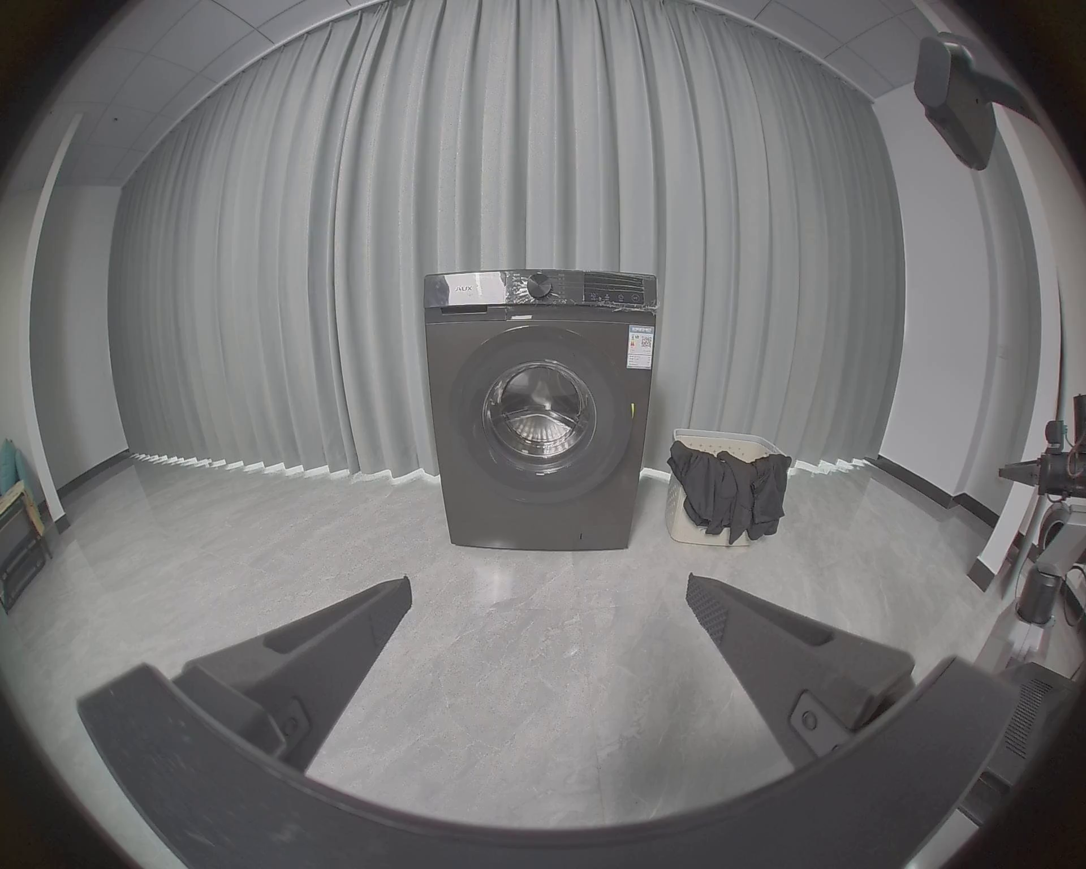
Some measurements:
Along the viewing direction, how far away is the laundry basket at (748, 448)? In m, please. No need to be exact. Approx. 1.01 metres
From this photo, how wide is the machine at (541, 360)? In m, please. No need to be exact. Approx. 0.59 metres
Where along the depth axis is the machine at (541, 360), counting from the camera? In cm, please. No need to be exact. Approx. 72 centimetres
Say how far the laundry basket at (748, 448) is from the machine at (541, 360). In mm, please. Approx. 897 millimetres
